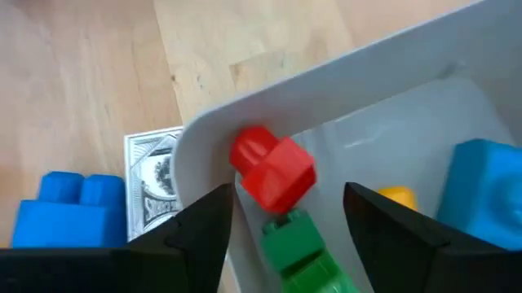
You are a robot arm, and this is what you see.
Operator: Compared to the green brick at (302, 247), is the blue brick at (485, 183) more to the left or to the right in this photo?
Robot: right
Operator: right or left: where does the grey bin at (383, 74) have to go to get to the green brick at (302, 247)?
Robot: left
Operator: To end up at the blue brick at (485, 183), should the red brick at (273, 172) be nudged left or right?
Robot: right
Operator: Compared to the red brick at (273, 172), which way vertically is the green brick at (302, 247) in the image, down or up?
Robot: down
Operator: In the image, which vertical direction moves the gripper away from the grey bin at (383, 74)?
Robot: down
